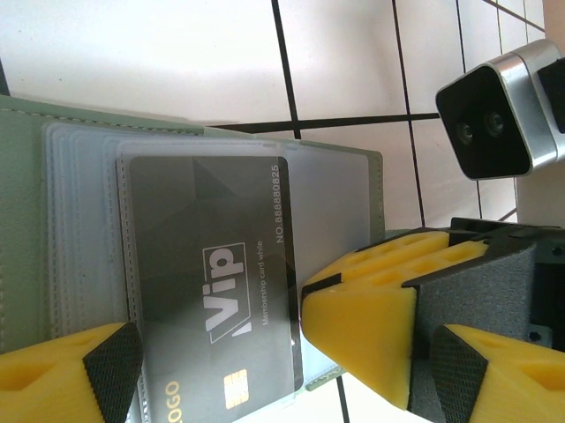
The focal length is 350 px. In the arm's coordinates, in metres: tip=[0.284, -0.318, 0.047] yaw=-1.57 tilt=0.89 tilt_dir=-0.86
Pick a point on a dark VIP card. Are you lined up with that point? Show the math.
Dark VIP card: at (213, 292)
Spot straight below the gripper: (225, 321)
Gap right in the picture ~ -0.005 m
Gap up in the picture ~ 0.010 m
Picture right, in the arm's axes = (cos(yaw), sin(yaw)) = (cos(-1.57), sin(-1.57)) = (0.001, -1.000)
Picture up, in the arm's axes = (-sin(yaw), cos(yaw)) = (1.000, 0.001)
Move = gap right * picture right + gap up * picture up = -0.005 * (0.001, -1.000) + 0.010 * (1.000, 0.001) = (0.010, 0.005) m
Target = tip + move = (0.284, -0.318) + (0.010, 0.005) = (0.294, -0.313) m
Length of the move = sqrt(0.010**2 + 0.005**2) = 0.011 m
Lined up (within 0.02 m)? 0.011 < 0.02, so yes
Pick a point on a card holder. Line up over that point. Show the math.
Card holder: at (344, 203)
Spot straight below the gripper: (225, 321)
Gap right in the picture ~ 0.064 m
Gap up in the picture ~ 0.043 m
Picture right, in the arm's axes = (cos(yaw), sin(yaw)) = (cos(-1.57), sin(-1.57)) = (0.001, -1.000)
Picture up, in the arm's axes = (-sin(yaw), cos(yaw)) = (1.000, 0.001)
Move = gap right * picture right + gap up * picture up = 0.064 * (0.001, -1.000) + 0.043 * (1.000, 0.001) = (0.043, -0.064) m
Target = tip + move = (0.284, -0.318) + (0.043, -0.064) = (0.327, -0.382) m
Length of the move = sqrt(0.043**2 + (-0.064)**2) = 0.077 m
Lined up to begin with (within 0.02 m)? 0.077 >= 0.02, so no
